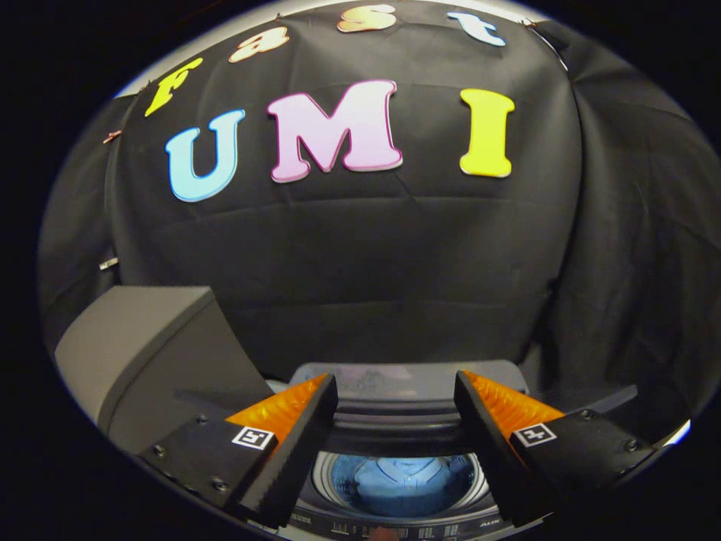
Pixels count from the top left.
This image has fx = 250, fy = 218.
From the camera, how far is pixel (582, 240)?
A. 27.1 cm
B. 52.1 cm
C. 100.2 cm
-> B
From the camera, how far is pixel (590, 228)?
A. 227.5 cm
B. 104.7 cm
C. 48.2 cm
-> C
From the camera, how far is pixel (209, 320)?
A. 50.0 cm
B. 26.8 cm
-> B
